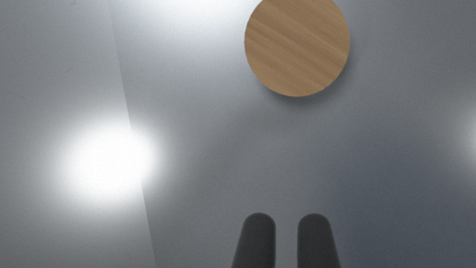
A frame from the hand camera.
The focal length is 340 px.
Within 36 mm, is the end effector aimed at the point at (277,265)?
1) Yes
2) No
2

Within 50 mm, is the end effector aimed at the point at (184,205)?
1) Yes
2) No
2

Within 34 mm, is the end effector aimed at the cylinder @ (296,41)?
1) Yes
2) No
2

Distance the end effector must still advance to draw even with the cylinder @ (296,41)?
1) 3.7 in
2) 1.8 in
1

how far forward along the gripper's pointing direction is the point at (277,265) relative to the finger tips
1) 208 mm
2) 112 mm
2

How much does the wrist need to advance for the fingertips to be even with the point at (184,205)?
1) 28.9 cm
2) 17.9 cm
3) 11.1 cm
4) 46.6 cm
3

